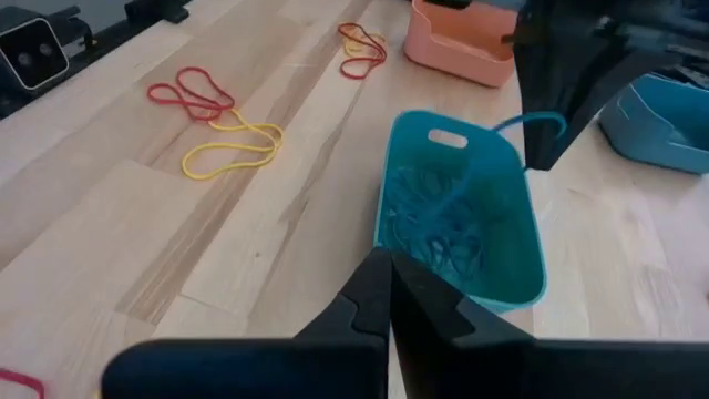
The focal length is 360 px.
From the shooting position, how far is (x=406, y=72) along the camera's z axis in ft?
1.416

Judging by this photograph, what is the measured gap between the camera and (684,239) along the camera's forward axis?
0.357 meters

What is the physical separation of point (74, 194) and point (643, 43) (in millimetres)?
345

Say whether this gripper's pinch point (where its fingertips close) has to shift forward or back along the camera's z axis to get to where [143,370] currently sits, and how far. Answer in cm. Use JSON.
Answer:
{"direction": "back", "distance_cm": 7.4}

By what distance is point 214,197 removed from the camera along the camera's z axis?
266 mm

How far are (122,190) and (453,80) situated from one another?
14.77 inches

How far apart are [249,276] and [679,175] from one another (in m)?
0.506

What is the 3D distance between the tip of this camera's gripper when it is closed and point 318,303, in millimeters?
138

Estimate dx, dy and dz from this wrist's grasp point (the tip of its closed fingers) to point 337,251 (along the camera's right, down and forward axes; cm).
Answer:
(-2.3, 1.6, 15.2)

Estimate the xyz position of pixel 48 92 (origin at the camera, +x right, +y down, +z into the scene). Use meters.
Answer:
(-0.250, -0.090, 0.290)

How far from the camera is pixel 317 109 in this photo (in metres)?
0.353

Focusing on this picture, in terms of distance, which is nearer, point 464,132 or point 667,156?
point 464,132

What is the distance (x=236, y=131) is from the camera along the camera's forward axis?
311 mm

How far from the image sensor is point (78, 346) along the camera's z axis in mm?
190

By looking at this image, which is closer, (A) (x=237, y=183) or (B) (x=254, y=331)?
(B) (x=254, y=331)

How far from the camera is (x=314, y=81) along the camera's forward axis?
379mm

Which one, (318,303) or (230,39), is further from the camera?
(230,39)

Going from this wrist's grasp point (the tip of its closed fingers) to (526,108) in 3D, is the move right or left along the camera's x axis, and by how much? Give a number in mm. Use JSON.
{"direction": "right", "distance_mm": 93}

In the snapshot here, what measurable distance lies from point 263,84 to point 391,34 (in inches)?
8.53

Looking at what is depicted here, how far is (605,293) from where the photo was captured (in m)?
0.293

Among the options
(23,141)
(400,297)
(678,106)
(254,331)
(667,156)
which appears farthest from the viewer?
(678,106)

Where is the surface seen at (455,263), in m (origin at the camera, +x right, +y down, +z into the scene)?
(0.077, 0.046, 0.273)

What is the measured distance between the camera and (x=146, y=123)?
29.4 cm

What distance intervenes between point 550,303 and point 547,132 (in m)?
0.143

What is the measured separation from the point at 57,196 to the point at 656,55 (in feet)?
1.179

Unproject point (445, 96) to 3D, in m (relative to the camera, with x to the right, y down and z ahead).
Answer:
(0.107, -0.124, 0.419)

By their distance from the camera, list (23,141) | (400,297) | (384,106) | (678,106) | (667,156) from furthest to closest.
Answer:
(678,106) > (667,156) > (384,106) > (23,141) > (400,297)
